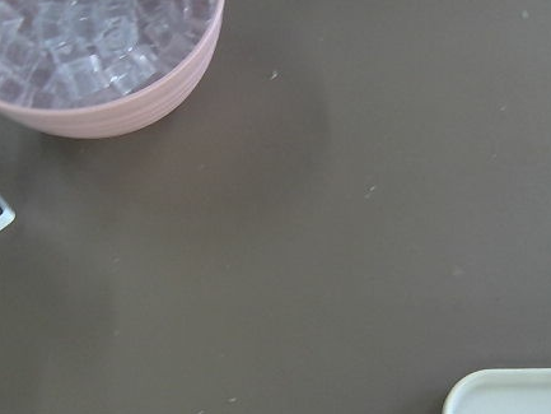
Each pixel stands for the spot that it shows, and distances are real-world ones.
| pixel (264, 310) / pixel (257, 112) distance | 6.1 inches |
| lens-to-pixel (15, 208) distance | 17.1 inches |
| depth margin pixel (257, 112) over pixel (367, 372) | 2.9 inches |
